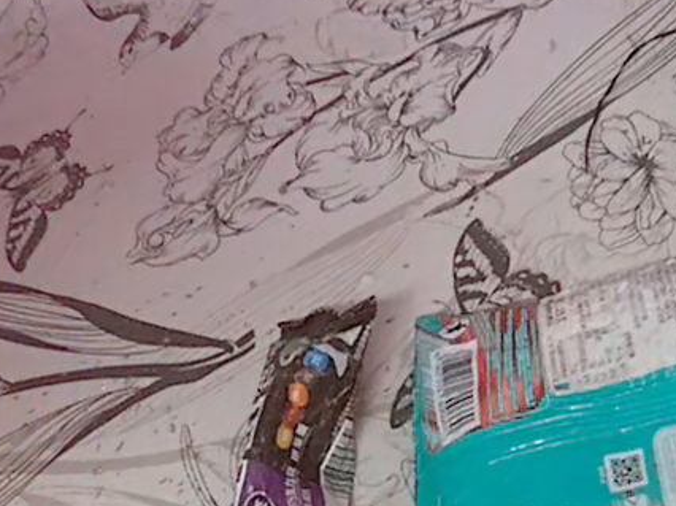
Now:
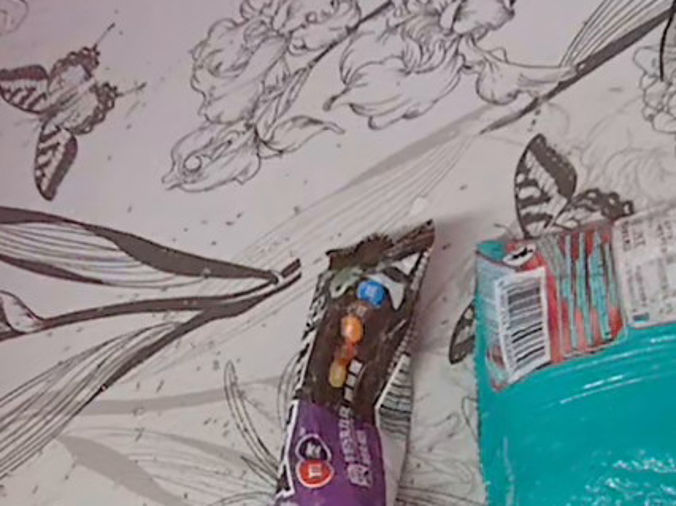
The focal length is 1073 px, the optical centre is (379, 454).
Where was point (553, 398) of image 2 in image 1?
[482, 460]
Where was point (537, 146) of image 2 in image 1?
[474, 230]
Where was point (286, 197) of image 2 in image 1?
[242, 272]
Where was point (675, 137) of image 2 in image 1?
[598, 224]
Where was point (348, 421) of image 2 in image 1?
[294, 479]
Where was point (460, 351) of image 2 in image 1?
[400, 416]
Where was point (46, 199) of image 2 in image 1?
[16, 270]
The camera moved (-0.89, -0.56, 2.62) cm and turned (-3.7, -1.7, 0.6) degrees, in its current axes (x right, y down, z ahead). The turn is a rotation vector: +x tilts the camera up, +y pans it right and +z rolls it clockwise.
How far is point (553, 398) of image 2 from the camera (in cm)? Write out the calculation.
Match in image 1: (482, 460)
Lens distortion: small
Corrected for the turn = (482, 460) rotated by (3.7, 1.7, -0.6) degrees = (514, 389)
Parallax in x = 514 - 553 = -39 px
Pixels from centre = 514 - 379 = 135 px
Depth = (focal length * move right - pixels from centre * move ahead) / parallax = (1073 * (-0.89) - 135 * 2.62) / (-39) = (-954.97 - 353.7) / (-39) = -1308.67 / (-39) = 33.6 cm
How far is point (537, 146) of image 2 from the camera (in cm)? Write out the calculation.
Match in image 1: (474, 230)
Lens distortion: small, but non-square pixels can throw off triangulation
Estimated depth ~ 40.4 cm
